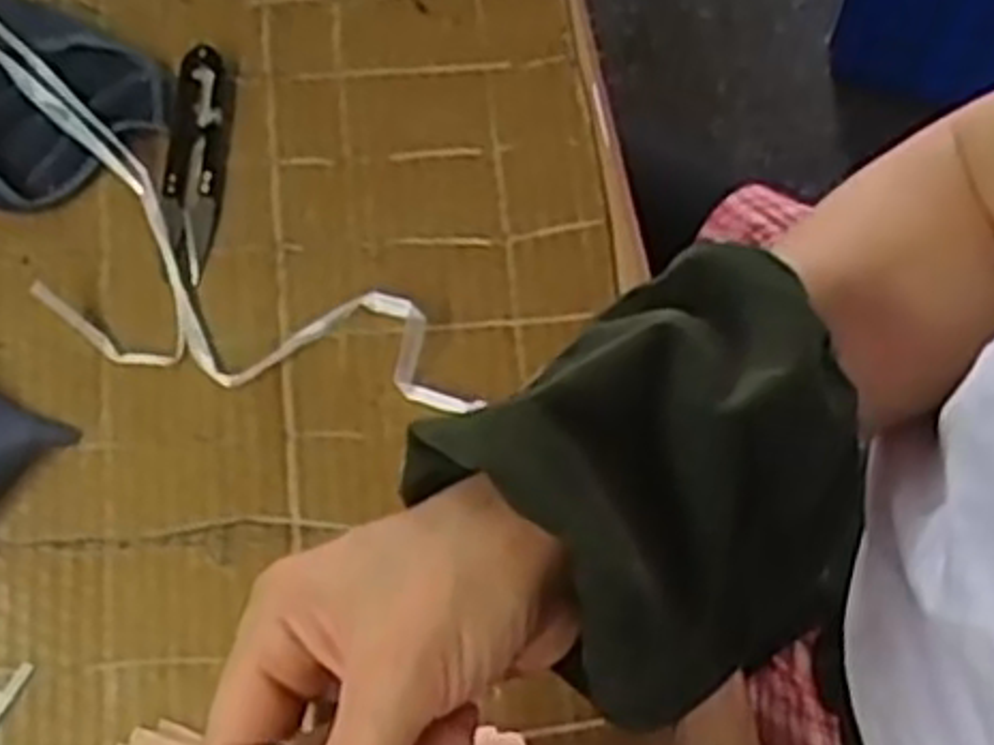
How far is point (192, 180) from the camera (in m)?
0.521
